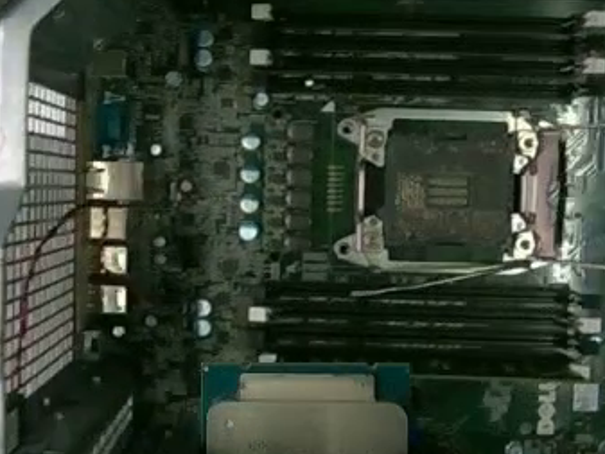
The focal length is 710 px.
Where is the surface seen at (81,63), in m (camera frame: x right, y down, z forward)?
(-0.086, -0.064, 0.270)

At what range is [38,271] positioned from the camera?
248mm

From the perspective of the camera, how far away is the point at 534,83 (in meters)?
0.331

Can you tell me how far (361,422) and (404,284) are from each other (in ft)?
0.626

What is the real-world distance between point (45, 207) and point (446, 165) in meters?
0.178

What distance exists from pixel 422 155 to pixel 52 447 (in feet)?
0.655

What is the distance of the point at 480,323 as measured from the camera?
13.27 inches

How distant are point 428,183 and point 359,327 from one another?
0.074 metres

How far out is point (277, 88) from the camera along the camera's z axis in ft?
1.079

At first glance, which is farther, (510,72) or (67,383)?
(510,72)

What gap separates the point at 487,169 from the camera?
0.331 metres

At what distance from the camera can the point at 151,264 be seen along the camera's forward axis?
33.1cm

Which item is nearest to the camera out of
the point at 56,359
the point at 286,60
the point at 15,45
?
the point at 15,45

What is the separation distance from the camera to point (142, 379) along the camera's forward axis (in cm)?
33.9

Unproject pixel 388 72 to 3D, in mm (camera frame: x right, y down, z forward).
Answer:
(40, -72, 329)

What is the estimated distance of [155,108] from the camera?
330 mm

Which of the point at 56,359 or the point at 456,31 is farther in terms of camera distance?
the point at 456,31

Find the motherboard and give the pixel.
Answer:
[232,173]
